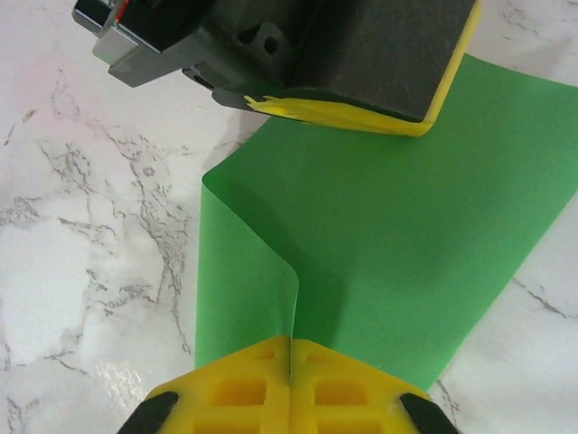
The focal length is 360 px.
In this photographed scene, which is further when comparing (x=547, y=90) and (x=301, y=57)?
(x=547, y=90)

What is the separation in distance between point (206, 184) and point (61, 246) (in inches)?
2.50

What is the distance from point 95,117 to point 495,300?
6.75 inches

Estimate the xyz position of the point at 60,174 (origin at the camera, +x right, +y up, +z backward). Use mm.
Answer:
(-98, 20, -151)

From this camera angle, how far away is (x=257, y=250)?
4.48 inches

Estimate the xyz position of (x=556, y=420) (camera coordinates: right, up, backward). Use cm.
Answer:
(6.8, -5.1, -8.9)

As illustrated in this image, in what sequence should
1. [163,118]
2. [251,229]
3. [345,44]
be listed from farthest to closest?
[163,118], [251,229], [345,44]

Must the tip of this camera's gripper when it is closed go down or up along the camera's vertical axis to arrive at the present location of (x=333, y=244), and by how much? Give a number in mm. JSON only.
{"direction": "up", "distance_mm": 28}

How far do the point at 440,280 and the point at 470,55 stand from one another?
8.4 centimetres

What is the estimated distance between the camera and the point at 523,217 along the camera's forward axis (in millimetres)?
104

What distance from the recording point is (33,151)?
0.523 ft

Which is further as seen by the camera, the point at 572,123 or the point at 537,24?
the point at 537,24

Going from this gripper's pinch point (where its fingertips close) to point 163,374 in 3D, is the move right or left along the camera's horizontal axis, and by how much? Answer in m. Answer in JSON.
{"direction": "left", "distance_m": 0.041}

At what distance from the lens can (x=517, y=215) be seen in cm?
10.4

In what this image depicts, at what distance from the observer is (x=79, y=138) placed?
0.513 feet

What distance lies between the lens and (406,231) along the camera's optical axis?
10.8 cm

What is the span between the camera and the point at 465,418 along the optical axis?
93mm

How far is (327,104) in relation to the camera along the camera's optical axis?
75mm

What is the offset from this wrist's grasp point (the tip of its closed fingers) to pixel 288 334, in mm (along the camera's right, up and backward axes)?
(-1, 3, -9)

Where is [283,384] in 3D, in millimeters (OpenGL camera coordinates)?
(-1, -31, -67)

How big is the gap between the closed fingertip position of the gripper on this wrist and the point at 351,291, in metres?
0.027

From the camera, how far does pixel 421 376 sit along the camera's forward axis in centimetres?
9.7

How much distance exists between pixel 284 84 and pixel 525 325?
0.299 feet

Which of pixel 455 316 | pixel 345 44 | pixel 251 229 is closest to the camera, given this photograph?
pixel 345 44

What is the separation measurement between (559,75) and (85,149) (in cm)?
18.5

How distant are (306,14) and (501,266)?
0.085 m
